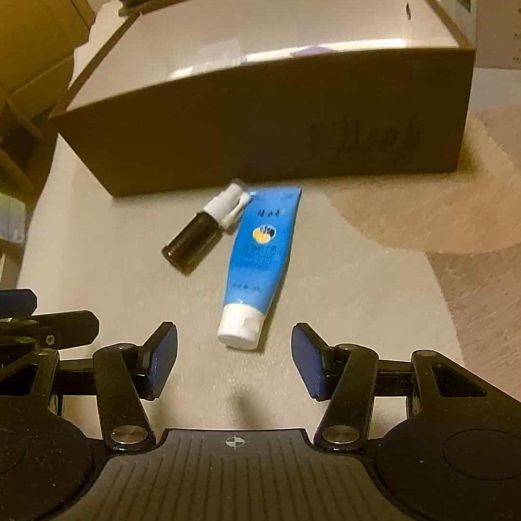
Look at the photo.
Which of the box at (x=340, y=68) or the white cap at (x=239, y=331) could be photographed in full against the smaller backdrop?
the white cap
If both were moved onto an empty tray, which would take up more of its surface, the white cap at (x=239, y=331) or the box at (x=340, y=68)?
the box
